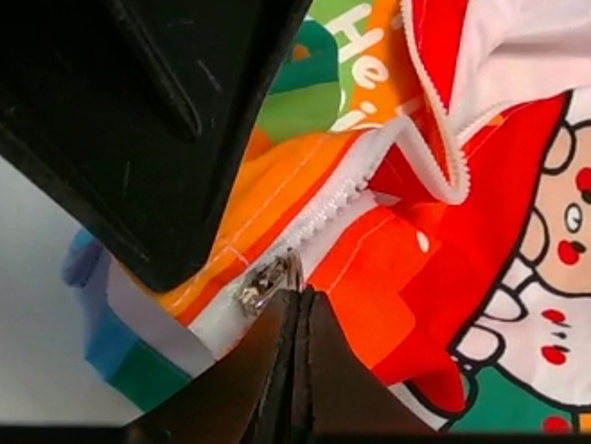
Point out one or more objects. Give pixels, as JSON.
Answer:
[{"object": "zipper", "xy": [430, 157]}]

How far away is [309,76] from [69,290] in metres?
0.137

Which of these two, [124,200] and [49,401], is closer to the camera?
[124,200]

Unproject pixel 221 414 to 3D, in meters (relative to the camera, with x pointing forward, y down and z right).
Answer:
(0.083, 0.023, -0.009)

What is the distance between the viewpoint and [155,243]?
0.429 feet

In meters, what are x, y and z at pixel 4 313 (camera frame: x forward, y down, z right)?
(0.281, 0.036, -0.114)

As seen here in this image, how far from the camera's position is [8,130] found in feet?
0.306

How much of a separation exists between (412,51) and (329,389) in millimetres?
254

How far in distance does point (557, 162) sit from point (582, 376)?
10.5 centimetres

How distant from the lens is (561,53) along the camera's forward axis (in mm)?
360

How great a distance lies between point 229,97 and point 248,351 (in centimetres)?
4.3

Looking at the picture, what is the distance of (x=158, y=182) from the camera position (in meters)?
0.123

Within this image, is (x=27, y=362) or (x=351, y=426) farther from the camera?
(x=27, y=362)

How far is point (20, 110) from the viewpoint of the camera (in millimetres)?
99

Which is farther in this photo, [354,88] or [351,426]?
[354,88]

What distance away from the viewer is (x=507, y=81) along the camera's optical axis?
0.351 meters

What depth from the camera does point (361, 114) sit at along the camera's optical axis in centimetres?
31.6

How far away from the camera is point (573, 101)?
0.325m
